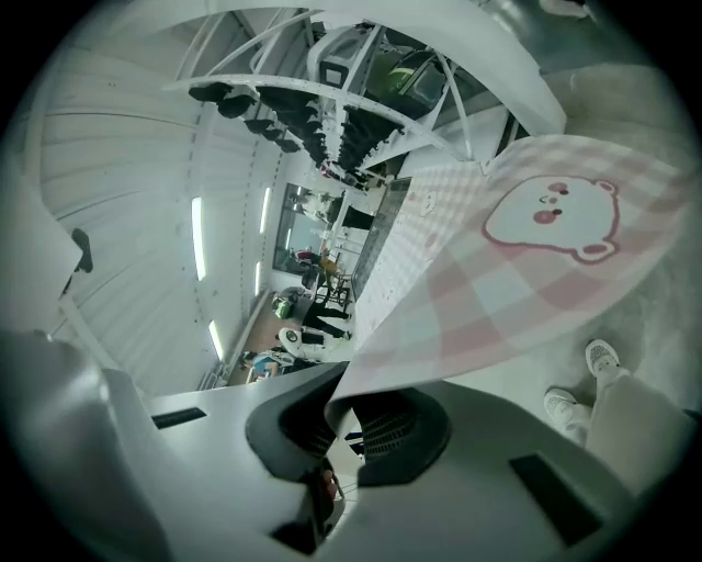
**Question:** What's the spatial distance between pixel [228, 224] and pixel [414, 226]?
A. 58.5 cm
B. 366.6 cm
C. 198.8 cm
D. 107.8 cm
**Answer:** B.

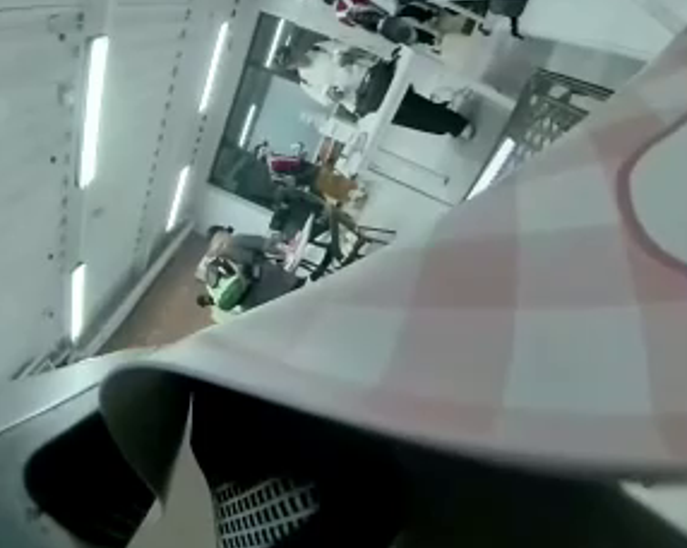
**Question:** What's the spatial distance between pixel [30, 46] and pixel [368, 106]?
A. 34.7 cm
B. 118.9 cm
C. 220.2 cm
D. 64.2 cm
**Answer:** C.

